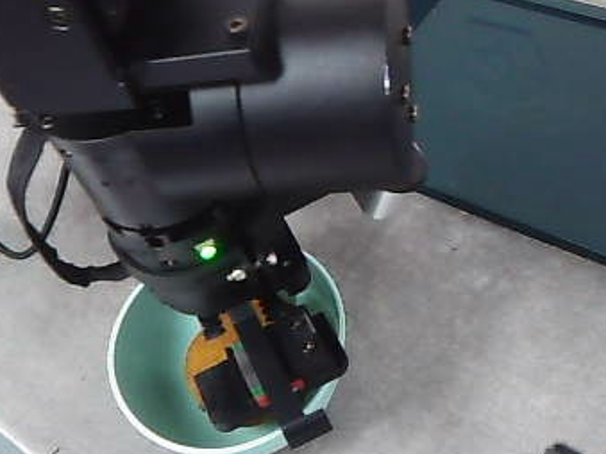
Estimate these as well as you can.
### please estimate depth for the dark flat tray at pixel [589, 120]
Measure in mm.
478

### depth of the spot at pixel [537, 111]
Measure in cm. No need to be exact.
49

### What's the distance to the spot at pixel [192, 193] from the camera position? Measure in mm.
259

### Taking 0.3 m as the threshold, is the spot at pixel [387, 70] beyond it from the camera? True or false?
false

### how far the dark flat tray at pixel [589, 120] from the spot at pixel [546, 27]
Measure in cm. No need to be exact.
8

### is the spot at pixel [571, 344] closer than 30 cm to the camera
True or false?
false

